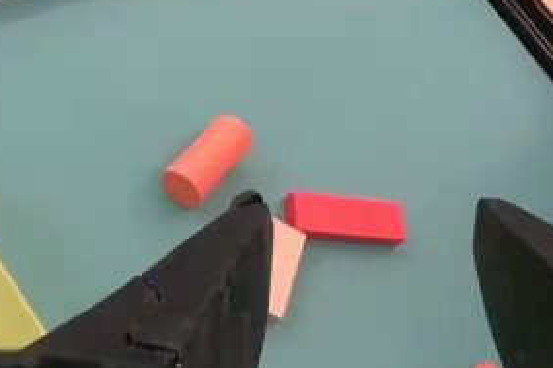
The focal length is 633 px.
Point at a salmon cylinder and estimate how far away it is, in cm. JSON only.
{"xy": [209, 158], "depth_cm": 39.3}
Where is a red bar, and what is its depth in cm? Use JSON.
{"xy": [343, 219], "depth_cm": 43.5}
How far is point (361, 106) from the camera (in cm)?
51.9
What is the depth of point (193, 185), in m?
0.38
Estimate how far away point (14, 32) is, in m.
0.40
